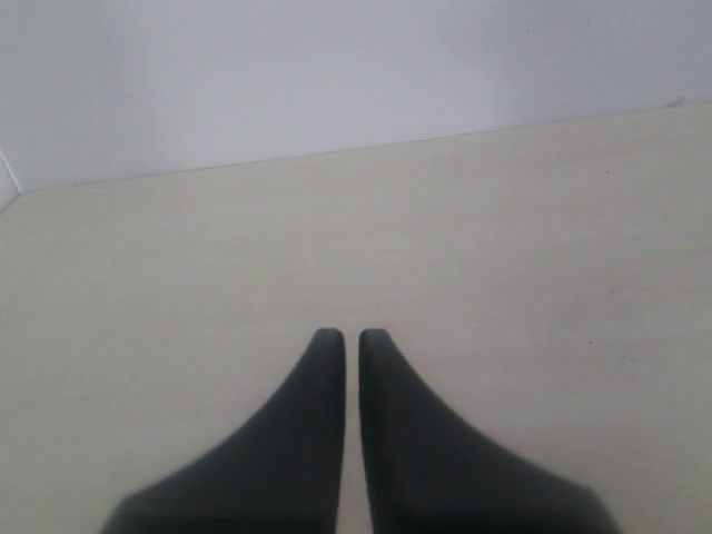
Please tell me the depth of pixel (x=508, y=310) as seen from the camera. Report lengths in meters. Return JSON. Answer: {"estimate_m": 0.386}
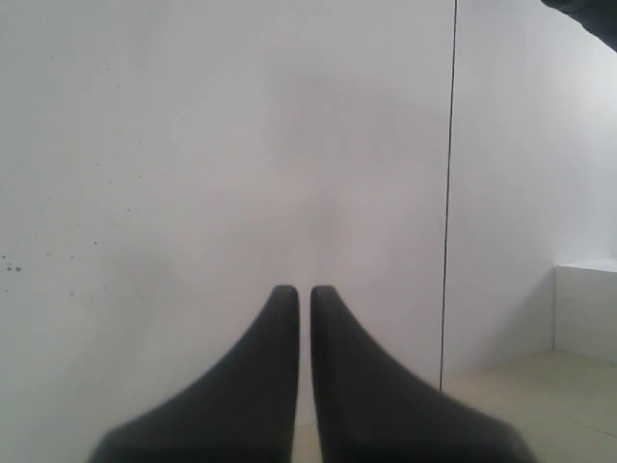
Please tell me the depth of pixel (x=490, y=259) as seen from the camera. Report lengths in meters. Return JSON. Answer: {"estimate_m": 1.071}
